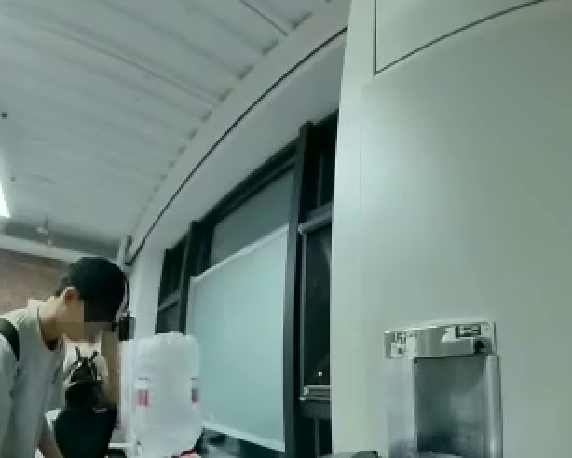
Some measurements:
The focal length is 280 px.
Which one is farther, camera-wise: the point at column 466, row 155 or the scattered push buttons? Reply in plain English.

No scattered push buttons in view, so I can't say.

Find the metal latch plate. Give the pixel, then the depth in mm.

column 444, row 401, 79 mm

